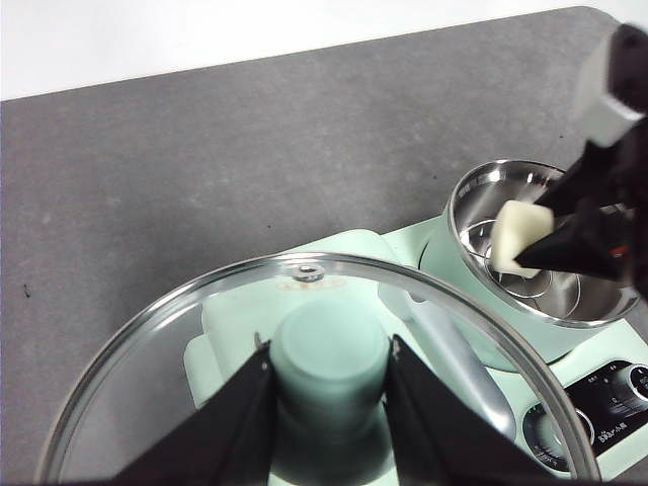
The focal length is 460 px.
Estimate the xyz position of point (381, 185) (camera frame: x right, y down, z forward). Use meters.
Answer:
(0.060, -0.070, 0.556)

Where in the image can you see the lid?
(204, 335)

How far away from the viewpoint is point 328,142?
587mm

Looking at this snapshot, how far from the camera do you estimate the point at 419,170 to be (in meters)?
0.580

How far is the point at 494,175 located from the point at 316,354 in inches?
12.92

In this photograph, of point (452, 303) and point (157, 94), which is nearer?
point (452, 303)

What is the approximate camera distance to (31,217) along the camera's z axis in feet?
1.527

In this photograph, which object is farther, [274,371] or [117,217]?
[117,217]

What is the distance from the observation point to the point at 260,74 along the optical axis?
0.653m

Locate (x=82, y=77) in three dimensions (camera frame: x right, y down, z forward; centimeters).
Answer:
(-31.3, -20.9, 58.1)

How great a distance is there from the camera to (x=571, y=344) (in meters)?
0.346

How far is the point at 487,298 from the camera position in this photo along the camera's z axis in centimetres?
33.2

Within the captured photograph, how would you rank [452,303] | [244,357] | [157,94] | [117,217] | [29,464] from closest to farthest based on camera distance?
[452,303]
[244,357]
[29,464]
[117,217]
[157,94]

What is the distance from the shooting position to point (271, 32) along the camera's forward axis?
65.1 cm

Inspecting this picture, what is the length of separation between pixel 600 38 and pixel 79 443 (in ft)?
3.235

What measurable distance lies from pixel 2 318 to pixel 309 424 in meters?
0.412

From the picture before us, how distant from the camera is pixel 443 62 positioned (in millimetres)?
722

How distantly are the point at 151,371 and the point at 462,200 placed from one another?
276 mm
